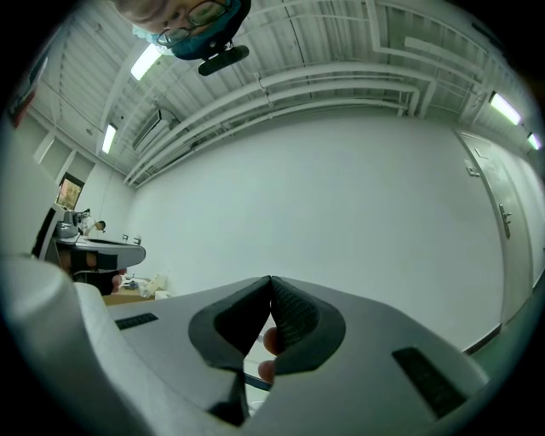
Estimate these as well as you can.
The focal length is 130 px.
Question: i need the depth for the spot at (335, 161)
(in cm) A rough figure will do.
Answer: About 87 centimetres.

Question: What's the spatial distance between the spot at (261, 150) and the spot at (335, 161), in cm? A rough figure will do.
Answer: Estimated: 72 centimetres.

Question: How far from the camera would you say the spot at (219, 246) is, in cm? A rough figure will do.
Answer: Estimated at 95 centimetres.

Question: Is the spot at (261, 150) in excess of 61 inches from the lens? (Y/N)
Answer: N.

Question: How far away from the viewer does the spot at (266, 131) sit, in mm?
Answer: About 1300 millimetres from the camera.

